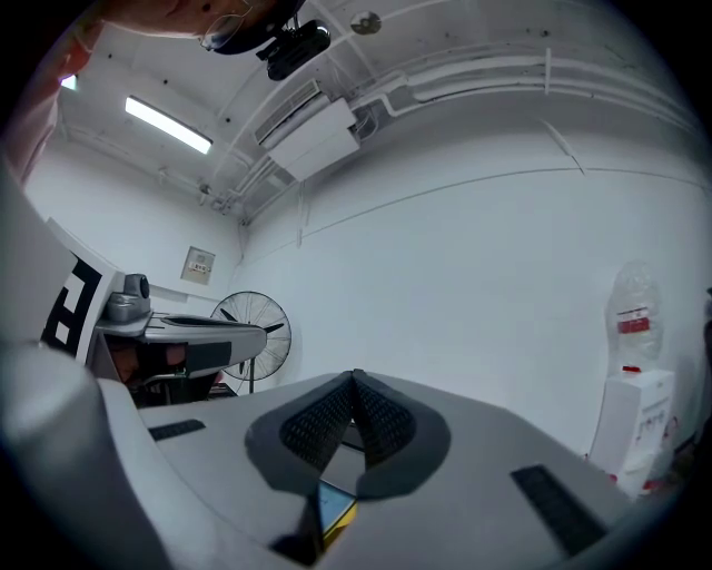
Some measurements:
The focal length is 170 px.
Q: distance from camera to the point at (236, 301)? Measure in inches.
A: approx. 49.0 in
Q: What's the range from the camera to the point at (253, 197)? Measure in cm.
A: approx. 218.9 cm
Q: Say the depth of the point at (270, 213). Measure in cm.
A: approx. 237.5 cm
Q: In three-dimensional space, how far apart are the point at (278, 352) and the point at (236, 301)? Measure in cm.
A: approx. 56.1 cm
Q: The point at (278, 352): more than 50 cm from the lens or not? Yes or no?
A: yes
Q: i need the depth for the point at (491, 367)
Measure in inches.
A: approx. 25.2 in
